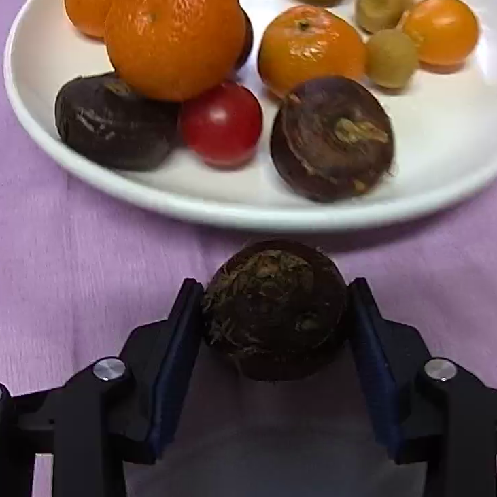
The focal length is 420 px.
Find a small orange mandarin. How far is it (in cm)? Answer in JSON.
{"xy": [443, 27], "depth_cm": 16.9}
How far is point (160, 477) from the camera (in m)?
0.098
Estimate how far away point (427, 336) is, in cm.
12.6
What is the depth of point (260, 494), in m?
0.097
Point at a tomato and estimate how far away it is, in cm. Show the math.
Position in the image: (220, 125)
Edge pixels: (187, 146), (261, 109)
Apparent size = sqrt((261 - 187)^2 + (146 - 109)^2) = 83 px
Physical size ≈ 2.7 cm
Distance from the camera = focal length * physical size / apparent size = 420 * 2.7 / 83 = 13.7 cm
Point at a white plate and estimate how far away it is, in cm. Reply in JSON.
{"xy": [462, 125], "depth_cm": 16.3}
